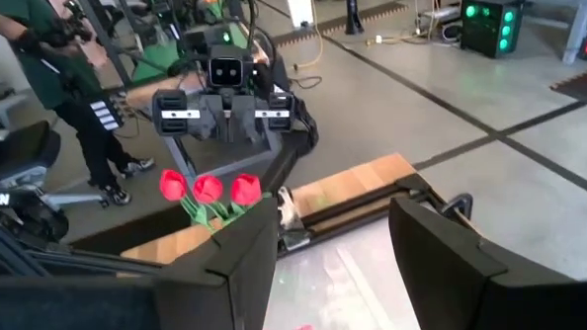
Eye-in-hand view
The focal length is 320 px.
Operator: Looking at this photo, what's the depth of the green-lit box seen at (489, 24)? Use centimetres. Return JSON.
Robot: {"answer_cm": 283}
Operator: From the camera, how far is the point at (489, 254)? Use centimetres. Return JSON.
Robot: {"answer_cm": 7}
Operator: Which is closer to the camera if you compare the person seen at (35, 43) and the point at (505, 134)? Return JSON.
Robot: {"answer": "person seen at (35, 43)"}
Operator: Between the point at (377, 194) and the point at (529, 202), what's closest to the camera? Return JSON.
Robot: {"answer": "point at (377, 194)"}
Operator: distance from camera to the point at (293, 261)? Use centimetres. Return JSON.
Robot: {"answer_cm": 66}
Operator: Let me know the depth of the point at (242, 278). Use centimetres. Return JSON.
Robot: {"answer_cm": 7}
